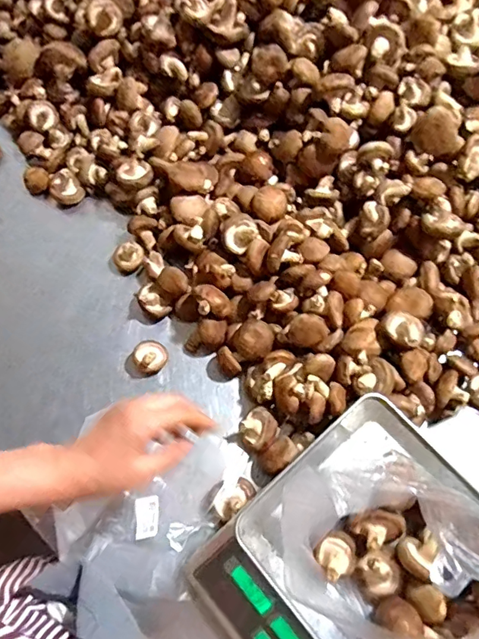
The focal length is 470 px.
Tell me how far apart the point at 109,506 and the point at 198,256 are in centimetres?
36.1

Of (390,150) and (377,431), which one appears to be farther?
(390,150)

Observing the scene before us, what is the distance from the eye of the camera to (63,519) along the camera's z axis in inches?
23.35

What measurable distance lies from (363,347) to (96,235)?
45.5 cm

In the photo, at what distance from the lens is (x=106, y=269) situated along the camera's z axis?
73.8 cm

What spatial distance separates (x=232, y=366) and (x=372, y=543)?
0.277 metres

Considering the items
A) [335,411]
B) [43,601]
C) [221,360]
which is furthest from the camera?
[221,360]

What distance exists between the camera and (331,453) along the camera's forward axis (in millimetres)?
549

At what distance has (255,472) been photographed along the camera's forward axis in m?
0.636

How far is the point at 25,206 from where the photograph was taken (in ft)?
2.541

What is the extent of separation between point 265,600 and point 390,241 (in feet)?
1.645

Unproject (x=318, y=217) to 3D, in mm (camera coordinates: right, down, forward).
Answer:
(115, -149, 693)

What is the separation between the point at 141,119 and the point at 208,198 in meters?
0.166

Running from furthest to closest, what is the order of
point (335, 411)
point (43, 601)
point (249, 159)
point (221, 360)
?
1. point (249, 159)
2. point (221, 360)
3. point (335, 411)
4. point (43, 601)

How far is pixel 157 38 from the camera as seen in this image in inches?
28.33

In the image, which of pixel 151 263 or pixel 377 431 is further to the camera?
pixel 151 263

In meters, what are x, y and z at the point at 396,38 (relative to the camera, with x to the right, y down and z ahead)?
(0.224, -0.399, 0.676)

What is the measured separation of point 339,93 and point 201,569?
670 millimetres

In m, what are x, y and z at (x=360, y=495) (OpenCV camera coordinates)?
(0.099, 0.144, 0.388)

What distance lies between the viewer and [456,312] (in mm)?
648

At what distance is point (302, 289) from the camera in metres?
0.657

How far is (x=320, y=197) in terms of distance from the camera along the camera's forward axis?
0.726m

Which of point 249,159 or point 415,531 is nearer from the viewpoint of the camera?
point 415,531
